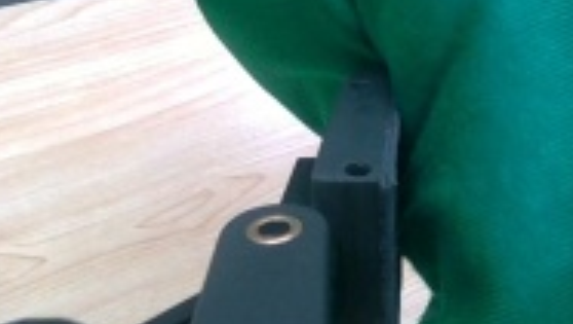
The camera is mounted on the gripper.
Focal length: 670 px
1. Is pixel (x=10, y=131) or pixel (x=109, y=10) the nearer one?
pixel (x=10, y=131)
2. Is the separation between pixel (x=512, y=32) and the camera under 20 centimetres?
yes
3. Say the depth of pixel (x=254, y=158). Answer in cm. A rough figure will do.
35 centimetres
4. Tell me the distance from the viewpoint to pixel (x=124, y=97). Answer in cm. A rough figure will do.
37 centimetres
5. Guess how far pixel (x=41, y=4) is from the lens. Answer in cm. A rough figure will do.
42 centimetres
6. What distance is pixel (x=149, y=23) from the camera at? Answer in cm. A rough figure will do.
42 centimetres
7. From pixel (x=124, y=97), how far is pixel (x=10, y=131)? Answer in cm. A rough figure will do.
5 centimetres
